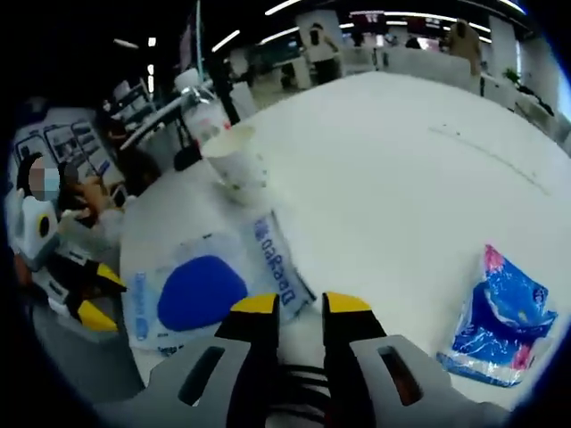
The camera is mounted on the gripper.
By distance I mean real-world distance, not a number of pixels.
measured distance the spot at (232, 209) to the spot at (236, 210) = 0.9 cm
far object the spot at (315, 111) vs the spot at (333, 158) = the spot at (315, 111)
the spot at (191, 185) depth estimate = 30.5 cm
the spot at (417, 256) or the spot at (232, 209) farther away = the spot at (232, 209)
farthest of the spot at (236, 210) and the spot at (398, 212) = the spot at (236, 210)
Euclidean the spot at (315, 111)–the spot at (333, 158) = 22.0 cm
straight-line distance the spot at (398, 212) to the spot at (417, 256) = 5.0 cm
